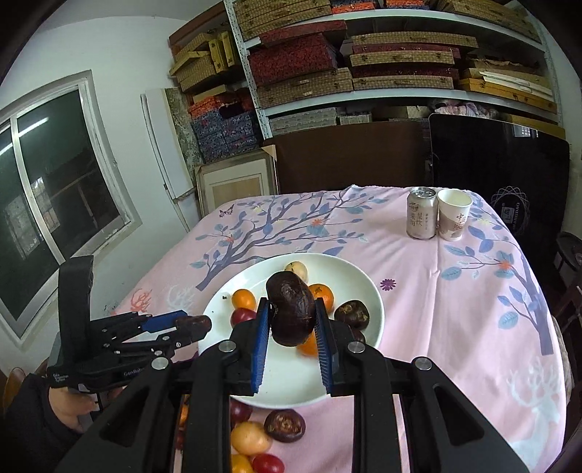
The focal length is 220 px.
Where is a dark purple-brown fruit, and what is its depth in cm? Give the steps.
Location: (290, 294)
Endpoints: (274, 310), (314, 305)
Size in the image = sqrt((314 - 274)^2 + (310 - 305)^2) = 40 px
Real size ≈ 2.1 cm
Depth = focal length * real size / size in the image = 220 * 2.1 / 40 = 11.6 cm
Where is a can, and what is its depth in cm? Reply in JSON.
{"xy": [423, 204], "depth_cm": 35.4}
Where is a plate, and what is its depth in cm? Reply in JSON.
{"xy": [291, 378], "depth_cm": 23.7}
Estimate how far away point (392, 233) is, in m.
0.431
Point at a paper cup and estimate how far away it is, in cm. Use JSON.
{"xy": [455, 202], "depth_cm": 32.8}
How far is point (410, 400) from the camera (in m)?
0.054
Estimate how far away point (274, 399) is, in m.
0.205
